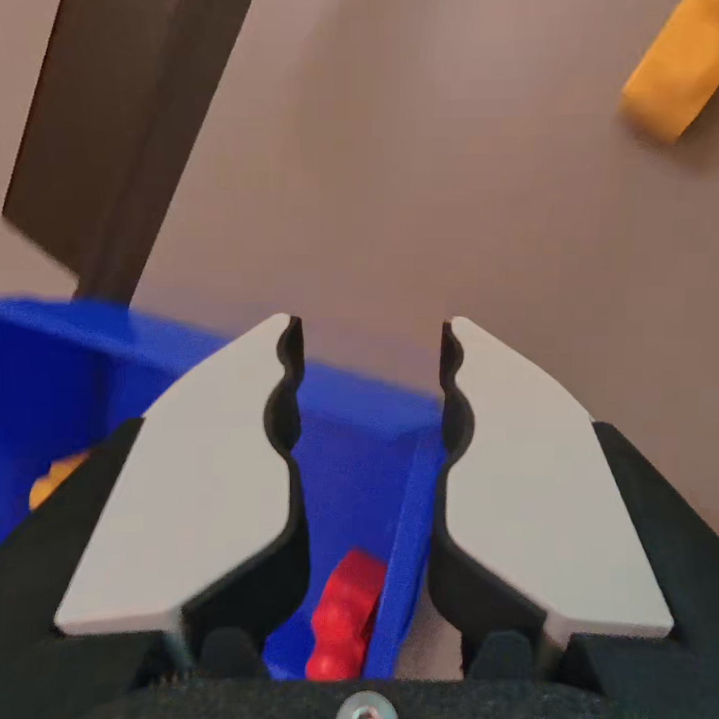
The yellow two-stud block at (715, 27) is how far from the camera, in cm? 19.1 cm
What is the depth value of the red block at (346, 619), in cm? 30.2 cm
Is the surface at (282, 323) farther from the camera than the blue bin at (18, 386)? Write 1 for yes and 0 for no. 0
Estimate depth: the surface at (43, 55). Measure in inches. 14.9 in
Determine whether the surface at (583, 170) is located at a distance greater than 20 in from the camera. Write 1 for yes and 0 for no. 0
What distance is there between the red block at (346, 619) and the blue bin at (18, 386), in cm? 26.4 cm
